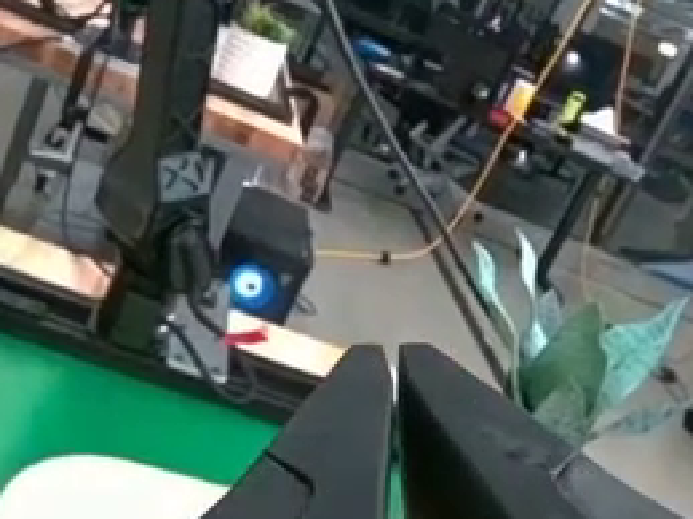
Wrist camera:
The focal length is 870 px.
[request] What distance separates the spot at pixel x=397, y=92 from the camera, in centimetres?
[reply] 370.5 centimetres
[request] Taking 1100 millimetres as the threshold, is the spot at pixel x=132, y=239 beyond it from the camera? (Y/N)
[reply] N
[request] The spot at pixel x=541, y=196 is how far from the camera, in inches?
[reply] 152.7 inches
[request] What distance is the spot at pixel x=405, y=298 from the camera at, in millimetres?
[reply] 3260 millimetres
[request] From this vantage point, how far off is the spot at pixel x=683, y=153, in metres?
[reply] 4.372 metres
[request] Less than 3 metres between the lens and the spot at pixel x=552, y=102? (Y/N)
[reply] N
